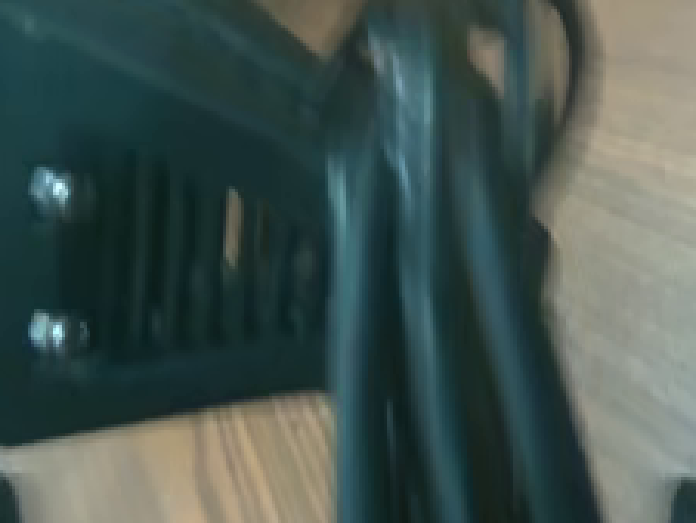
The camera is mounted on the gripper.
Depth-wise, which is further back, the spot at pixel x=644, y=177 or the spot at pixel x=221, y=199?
spot at pixel x=644, y=177
